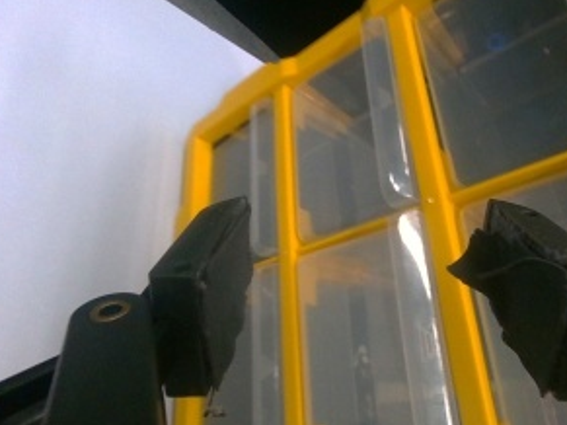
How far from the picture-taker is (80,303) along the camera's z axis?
275mm

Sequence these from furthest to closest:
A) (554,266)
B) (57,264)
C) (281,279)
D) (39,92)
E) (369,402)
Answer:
(39,92)
(57,264)
(281,279)
(369,402)
(554,266)

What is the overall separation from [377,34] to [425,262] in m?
0.135

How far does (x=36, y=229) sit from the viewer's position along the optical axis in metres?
0.270

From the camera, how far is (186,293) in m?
0.071

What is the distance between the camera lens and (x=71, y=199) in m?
0.290

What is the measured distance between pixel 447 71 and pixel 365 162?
0.063 meters

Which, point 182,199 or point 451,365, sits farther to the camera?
point 182,199

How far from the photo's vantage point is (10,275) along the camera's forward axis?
25.4 centimetres

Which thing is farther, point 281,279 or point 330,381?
point 281,279

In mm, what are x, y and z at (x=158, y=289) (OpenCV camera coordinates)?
(-20, 13, 72)

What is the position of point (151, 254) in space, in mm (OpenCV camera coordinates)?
(-95, 30, 318)

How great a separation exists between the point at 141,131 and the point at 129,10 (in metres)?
0.115

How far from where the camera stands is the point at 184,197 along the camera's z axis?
340mm

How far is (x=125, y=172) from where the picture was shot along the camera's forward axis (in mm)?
323

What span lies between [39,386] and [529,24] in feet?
0.721

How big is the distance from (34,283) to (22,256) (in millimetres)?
17

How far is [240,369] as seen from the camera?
0.266 m

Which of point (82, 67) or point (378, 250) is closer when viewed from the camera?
point (378, 250)

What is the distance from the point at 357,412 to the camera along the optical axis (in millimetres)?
196

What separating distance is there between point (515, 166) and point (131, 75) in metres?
0.301

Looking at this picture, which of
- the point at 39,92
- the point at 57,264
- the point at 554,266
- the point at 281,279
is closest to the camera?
the point at 554,266

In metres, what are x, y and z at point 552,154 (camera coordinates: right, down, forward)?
(0.109, -0.023, 0.162)
